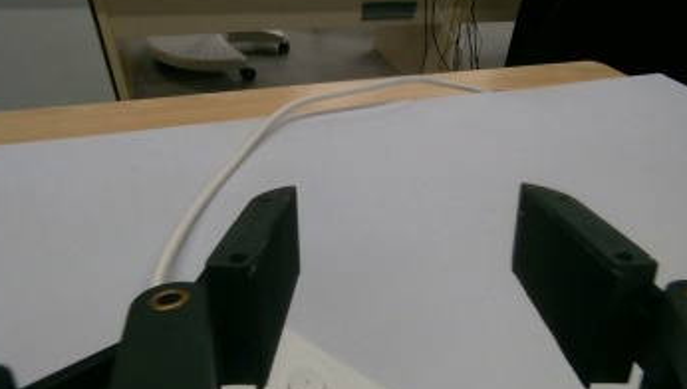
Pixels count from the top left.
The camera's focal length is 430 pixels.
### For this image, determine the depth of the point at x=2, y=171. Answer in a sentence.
The depth is 31.3 centimetres.

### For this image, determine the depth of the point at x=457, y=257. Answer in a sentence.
The depth is 27.9 centimetres.

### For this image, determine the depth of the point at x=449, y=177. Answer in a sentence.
The depth is 34.7 centimetres.

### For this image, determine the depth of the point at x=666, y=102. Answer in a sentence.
The depth is 50.3 centimetres.

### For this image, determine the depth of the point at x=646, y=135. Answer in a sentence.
The depth is 43.2 centimetres.

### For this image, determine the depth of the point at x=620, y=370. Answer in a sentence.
The depth is 7.2 centimetres.

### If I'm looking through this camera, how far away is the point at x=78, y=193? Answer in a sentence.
The camera is 30.0 centimetres from the point at x=78, y=193.

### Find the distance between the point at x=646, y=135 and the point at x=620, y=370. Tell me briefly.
roughly 45.8 centimetres

